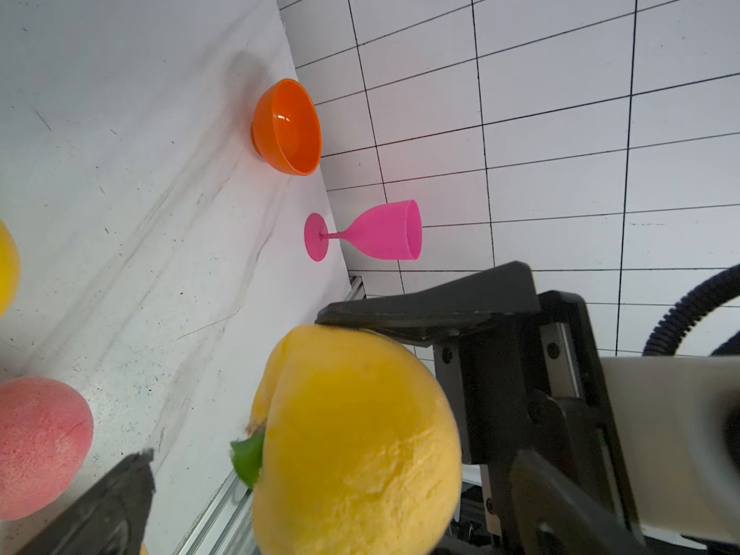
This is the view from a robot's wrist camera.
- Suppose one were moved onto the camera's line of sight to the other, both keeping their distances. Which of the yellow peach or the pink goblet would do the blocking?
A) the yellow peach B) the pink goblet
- A) the yellow peach
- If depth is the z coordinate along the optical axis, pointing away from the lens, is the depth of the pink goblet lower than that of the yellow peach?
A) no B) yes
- A) no
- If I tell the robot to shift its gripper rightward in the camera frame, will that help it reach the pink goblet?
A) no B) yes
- B) yes
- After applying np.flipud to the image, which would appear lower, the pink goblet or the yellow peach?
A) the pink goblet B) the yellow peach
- A) the pink goblet
